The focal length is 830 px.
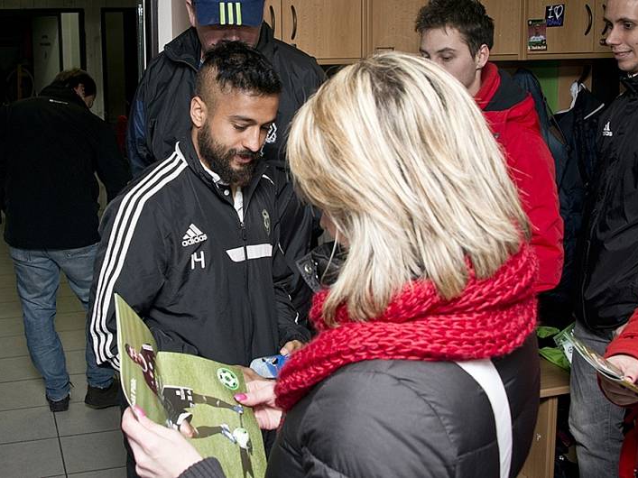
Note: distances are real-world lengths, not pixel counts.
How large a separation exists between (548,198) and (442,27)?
703mm

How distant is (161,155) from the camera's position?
9.09ft

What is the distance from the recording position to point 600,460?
9.25ft

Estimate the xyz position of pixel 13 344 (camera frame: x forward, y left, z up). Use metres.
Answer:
(5.58, 2.04, -0.70)

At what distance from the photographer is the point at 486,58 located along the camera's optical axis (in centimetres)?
294

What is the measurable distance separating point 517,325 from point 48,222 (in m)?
3.44

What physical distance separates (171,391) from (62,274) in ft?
20.6

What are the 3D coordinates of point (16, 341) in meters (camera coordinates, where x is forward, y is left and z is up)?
(5.63, 2.04, -0.69)

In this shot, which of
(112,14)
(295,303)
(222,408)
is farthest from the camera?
(112,14)

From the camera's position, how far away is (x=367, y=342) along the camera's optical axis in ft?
3.71

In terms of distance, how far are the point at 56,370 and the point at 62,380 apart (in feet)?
0.22

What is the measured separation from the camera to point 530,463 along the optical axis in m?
3.35

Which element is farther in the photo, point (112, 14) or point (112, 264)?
point (112, 14)

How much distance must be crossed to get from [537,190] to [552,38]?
1670 millimetres

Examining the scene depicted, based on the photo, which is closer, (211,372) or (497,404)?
(497,404)

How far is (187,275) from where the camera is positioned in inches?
84.2

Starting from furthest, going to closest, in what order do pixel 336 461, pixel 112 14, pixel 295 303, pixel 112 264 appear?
pixel 112 14 > pixel 295 303 > pixel 112 264 > pixel 336 461

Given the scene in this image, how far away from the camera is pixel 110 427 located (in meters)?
4.25

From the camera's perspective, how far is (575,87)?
408 cm

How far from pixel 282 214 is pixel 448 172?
1.32 m

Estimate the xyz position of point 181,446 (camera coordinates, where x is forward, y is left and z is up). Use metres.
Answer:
(1.32, 0.22, -0.33)

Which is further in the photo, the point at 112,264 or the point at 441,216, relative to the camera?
the point at 112,264

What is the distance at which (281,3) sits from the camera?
3.51 m
